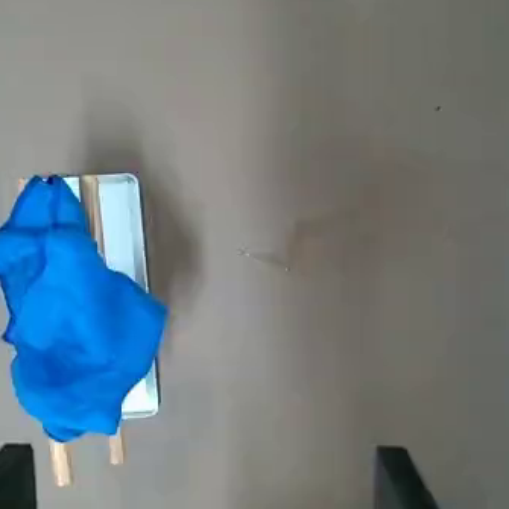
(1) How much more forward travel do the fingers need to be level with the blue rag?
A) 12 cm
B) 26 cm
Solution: B) 26 cm
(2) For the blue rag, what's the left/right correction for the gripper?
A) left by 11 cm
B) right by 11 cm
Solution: A) left by 11 cm
